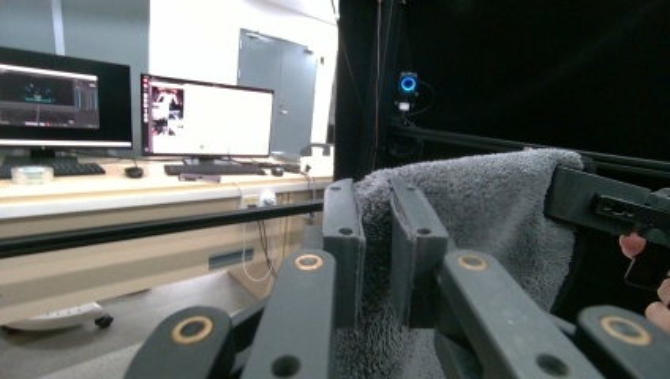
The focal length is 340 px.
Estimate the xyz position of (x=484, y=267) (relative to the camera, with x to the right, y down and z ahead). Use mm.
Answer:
(30, 16, 67)

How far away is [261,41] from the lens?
4.460 m

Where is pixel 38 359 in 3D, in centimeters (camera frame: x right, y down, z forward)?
(-112.7, 65.2, 130.0)

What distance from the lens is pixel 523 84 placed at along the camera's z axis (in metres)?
1.124

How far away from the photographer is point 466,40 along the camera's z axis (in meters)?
1.248

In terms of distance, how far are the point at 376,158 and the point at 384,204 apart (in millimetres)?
1375

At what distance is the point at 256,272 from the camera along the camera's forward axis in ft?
5.336

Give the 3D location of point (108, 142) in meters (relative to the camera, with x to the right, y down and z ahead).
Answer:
(-0.948, -0.193, 1.427)

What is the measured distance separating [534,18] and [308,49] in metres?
4.284

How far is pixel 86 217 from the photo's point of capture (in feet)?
3.520

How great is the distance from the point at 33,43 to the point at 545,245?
1.922 m

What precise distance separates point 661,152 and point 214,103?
63.25 inches

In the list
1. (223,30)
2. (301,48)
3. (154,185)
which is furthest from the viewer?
(301,48)

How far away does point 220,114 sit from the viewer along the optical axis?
162.2 cm

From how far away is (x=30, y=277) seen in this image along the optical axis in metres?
1.063

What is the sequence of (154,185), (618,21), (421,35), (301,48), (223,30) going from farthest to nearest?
(301,48) > (223,30) > (421,35) > (154,185) > (618,21)

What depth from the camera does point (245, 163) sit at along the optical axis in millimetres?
1729

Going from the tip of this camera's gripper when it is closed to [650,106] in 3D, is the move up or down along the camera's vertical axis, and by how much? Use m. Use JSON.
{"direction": "up", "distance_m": 0.224}

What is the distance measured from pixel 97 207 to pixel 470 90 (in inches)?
52.88

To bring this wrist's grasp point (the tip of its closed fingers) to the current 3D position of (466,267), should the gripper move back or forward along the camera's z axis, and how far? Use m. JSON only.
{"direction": "back", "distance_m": 0.045}

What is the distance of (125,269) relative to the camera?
1.235 m

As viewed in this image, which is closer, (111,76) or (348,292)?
(348,292)

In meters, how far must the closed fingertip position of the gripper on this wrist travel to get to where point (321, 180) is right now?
1.591

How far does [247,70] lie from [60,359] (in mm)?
3813

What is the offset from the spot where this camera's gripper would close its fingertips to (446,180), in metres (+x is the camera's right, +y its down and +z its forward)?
(0.028, -0.009, 0.006)

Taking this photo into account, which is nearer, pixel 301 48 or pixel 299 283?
pixel 299 283

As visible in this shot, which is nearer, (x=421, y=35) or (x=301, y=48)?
(x=421, y=35)
